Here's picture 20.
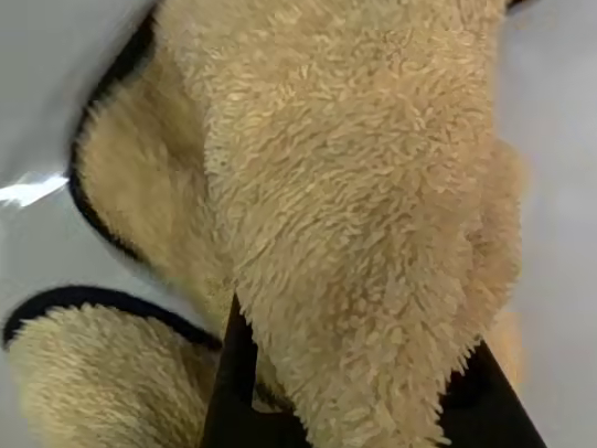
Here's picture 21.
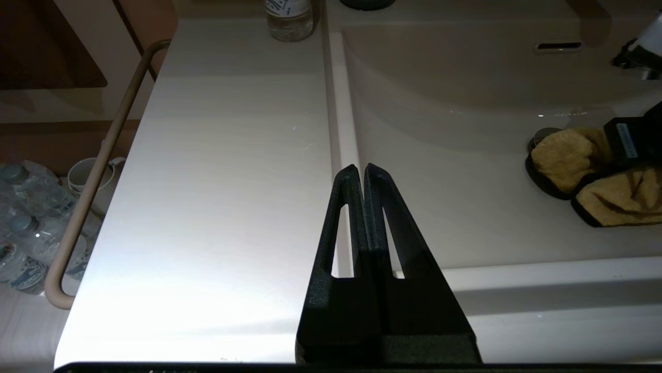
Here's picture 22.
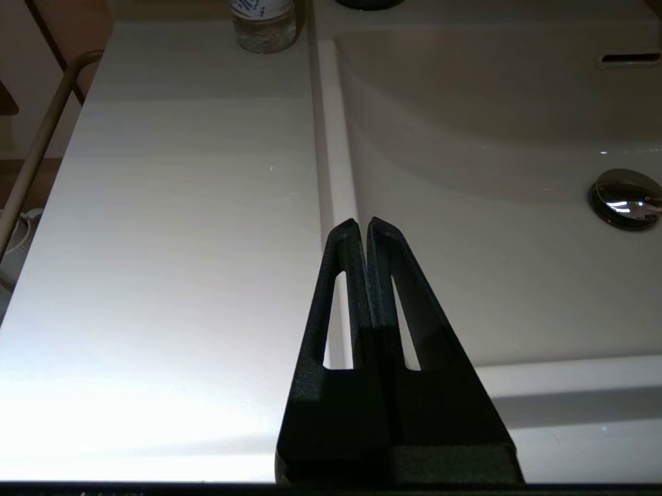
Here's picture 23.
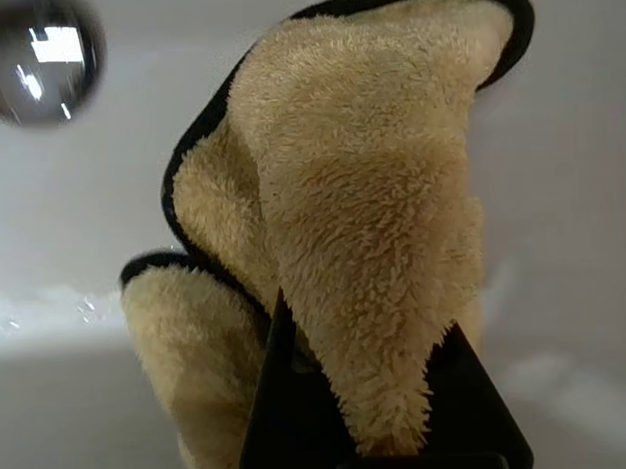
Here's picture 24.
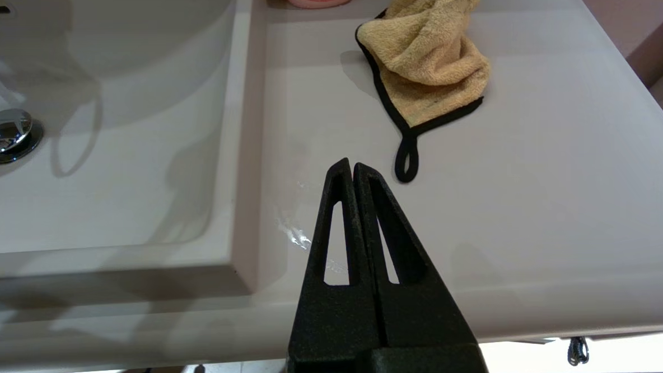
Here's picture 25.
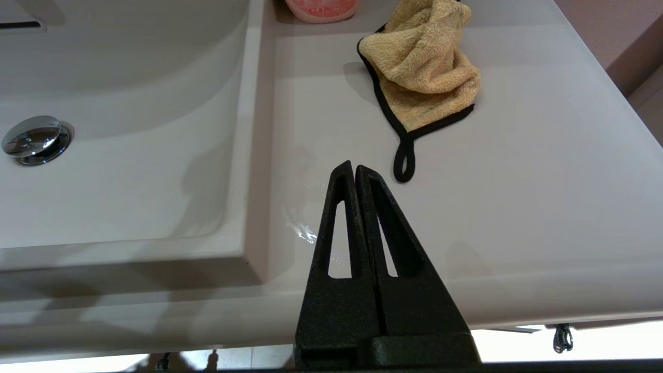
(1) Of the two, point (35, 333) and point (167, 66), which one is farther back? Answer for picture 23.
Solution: point (35, 333)
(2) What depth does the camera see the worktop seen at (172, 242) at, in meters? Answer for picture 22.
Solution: about 0.326 m
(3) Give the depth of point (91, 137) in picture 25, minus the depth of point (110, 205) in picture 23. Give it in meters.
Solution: 0.141 m
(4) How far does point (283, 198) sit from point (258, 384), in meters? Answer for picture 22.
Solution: about 0.155 m
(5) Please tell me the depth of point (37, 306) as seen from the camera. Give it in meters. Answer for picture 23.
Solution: about 0.274 m
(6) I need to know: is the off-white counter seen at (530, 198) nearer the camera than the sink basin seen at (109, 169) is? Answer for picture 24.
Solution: yes
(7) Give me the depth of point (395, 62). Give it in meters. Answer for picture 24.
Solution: about 0.312 m
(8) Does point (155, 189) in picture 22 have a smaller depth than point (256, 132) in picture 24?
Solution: no
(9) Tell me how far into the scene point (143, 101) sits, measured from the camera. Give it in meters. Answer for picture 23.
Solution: about 0.239 m
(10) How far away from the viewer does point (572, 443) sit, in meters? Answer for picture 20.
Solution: about 0.247 m
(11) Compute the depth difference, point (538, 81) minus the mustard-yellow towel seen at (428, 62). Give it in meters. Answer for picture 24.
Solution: about 0.053 m
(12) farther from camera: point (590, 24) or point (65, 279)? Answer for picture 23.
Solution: point (65, 279)
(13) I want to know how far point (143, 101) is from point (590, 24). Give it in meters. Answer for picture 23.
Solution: about 0.192 m
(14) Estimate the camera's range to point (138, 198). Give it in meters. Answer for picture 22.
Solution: about 0.350 m
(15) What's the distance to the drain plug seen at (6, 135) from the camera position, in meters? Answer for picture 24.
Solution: about 0.385 m
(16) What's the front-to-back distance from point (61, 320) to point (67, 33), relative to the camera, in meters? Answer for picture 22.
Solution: about 0.239 m
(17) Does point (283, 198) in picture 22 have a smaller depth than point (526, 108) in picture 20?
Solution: no
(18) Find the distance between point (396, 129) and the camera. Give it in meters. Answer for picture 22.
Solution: about 0.450 m
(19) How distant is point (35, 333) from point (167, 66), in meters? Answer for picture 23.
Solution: about 0.165 m
